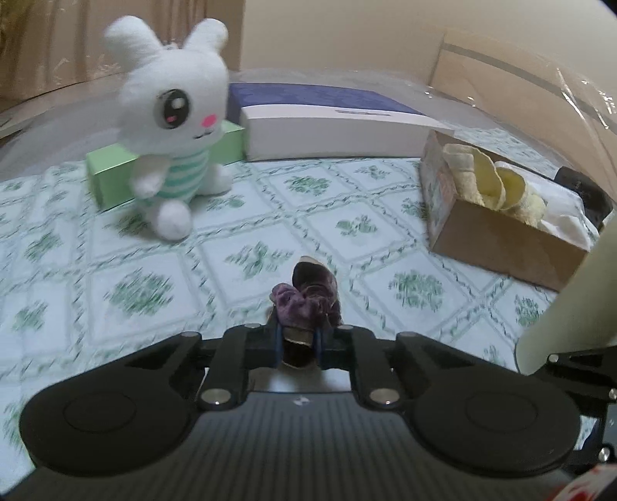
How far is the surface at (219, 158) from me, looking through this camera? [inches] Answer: 12.6
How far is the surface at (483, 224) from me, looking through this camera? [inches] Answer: 8.6
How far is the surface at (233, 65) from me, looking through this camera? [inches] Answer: 39.7
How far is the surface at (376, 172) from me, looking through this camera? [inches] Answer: 14.4
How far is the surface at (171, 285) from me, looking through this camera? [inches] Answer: 7.5
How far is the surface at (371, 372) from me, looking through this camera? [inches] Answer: 2.8
